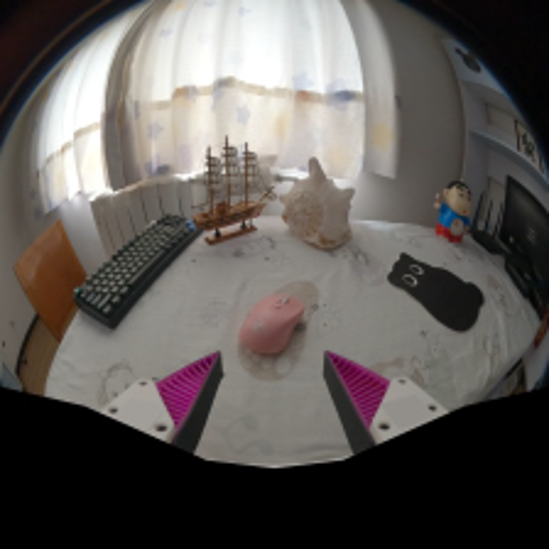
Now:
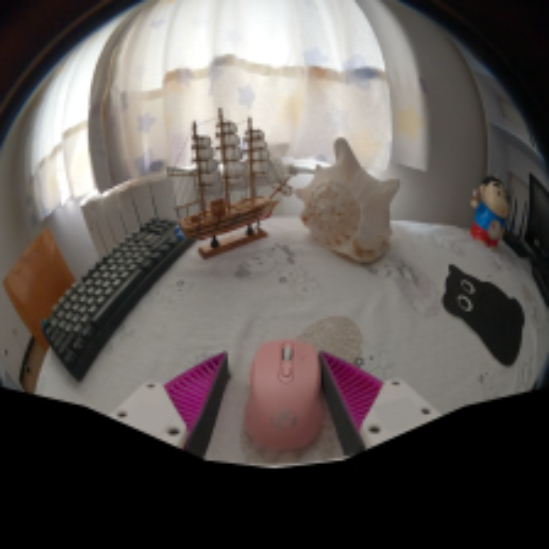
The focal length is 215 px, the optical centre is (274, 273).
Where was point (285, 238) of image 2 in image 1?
[270, 232]
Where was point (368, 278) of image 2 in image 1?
[329, 259]
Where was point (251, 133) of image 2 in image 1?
[247, 154]
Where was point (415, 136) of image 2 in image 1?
[386, 148]
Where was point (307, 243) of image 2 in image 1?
[286, 235]
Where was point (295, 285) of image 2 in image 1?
[275, 262]
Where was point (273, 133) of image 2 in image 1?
[264, 146]
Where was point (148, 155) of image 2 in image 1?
[155, 160]
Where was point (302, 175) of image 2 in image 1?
[286, 182]
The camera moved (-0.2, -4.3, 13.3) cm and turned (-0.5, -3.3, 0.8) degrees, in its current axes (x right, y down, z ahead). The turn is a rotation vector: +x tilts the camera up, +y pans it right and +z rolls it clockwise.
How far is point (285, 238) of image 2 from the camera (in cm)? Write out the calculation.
Same point in image 1: (270, 232)
Lens distortion: small
Corrected for the turn = (270, 232) rotated by (0.5, 3.3, -0.8) degrees = (282, 230)
Shift in y = 230 - 238 = -8 px, too small to triangulate
Estimated depth: about 40.5 cm
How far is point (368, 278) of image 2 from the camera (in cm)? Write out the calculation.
Same point in image 1: (329, 259)
Lens distortion: too large to triangulate
Estimated depth: about 30.4 cm
